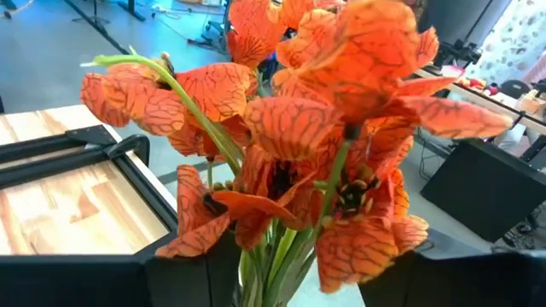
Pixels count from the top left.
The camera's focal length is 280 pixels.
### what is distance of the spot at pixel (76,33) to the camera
The depth is 274.2 centimeters.

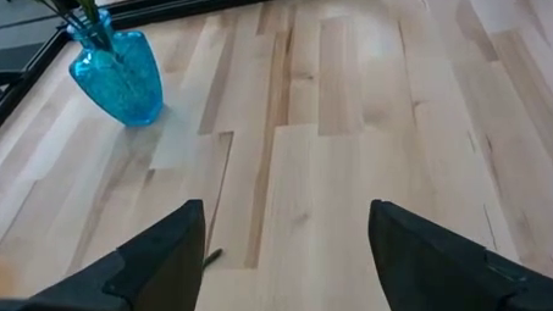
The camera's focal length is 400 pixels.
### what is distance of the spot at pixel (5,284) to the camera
The depth is 34.2 centimeters.

